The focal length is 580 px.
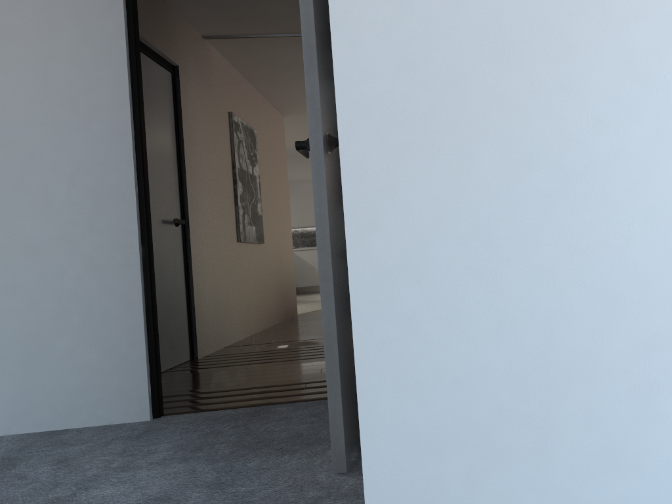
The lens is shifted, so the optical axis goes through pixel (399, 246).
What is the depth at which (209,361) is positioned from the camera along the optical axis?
3.94 metres

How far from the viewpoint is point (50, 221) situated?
7.88 feet

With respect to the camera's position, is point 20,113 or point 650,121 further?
point 20,113

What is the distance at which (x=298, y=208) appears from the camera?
13.0 m

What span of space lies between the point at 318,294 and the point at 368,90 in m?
10.8

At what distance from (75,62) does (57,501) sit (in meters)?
1.75

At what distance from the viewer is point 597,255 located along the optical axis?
41.0 inches

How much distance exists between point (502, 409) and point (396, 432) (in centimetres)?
20

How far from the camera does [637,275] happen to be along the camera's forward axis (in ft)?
3.40

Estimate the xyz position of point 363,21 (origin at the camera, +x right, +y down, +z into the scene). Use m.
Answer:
(-0.07, -0.42, 1.07)

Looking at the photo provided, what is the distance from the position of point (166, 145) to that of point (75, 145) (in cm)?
154

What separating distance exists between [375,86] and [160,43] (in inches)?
132

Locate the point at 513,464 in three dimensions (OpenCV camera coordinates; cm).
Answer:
(20, 39, 104)

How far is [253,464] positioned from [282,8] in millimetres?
3473

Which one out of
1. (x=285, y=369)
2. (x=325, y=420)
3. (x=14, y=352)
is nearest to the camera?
(x=325, y=420)

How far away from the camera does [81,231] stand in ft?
7.92

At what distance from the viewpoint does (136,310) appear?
2.43 m

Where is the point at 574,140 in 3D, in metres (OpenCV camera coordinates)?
(0.32, -0.19, 1.05)

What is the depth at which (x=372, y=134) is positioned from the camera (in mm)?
1061

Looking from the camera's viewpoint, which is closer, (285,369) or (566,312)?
(566,312)

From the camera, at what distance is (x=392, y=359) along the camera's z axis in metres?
1.05

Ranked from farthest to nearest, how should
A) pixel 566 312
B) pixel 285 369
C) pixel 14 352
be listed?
pixel 285 369 → pixel 14 352 → pixel 566 312

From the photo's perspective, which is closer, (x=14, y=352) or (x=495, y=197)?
(x=495, y=197)
